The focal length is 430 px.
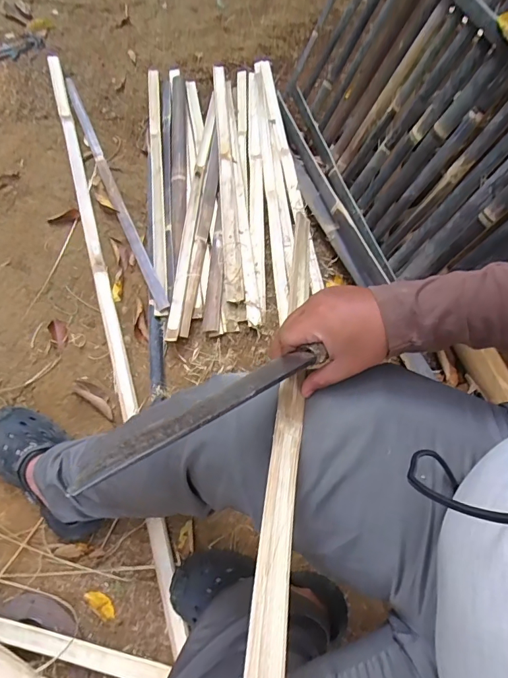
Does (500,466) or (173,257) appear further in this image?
(173,257)

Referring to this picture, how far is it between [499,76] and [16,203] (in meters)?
1.12

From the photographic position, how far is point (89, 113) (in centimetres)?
130.3

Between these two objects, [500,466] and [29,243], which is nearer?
[500,466]

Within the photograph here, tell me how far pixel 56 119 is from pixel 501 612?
4.915 ft

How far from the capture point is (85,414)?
0.88 meters

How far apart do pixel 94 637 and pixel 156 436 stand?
0.61 metres

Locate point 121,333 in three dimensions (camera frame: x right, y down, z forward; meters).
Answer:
(-0.299, -0.013, 0.966)

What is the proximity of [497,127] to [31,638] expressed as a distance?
1.16m

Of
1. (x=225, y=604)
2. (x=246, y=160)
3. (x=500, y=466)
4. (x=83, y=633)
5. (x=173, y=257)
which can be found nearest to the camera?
(x=500, y=466)

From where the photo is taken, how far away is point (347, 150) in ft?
3.50

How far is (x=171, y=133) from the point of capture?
1257mm

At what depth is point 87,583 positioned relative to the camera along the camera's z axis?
0.76 meters

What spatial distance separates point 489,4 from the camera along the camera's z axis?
0.74 m

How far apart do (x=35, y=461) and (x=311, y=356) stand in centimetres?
58.3

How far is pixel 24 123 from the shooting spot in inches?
50.31

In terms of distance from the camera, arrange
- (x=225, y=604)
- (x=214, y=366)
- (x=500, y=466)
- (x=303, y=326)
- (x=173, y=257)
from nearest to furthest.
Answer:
(x=500, y=466), (x=303, y=326), (x=225, y=604), (x=214, y=366), (x=173, y=257)

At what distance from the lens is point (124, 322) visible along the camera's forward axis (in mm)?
983

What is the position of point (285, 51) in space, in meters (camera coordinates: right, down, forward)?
(0.119, -1.090, 1.591)

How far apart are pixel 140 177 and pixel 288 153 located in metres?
0.42

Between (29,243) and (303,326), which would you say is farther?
(29,243)

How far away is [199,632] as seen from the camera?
1.928 feet

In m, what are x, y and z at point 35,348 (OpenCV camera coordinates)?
(-0.473, 0.021, 0.930)
